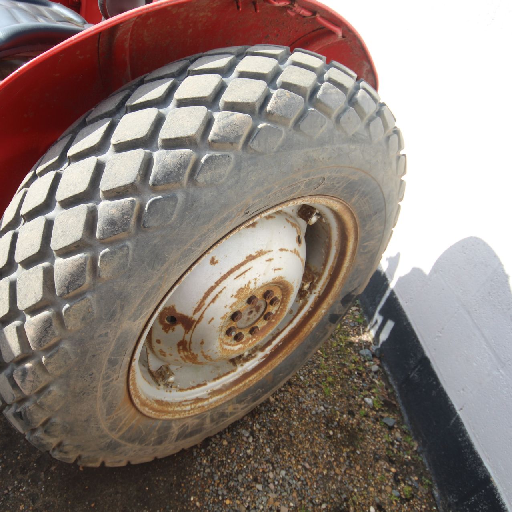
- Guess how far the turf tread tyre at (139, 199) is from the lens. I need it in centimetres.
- Maybe 104 centimetres.
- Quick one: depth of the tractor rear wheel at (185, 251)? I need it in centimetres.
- It's about 112 centimetres away.
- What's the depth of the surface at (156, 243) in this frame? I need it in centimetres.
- 107 centimetres or so.
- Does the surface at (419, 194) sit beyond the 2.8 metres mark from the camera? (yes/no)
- No
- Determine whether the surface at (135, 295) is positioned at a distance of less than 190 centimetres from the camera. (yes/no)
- Yes
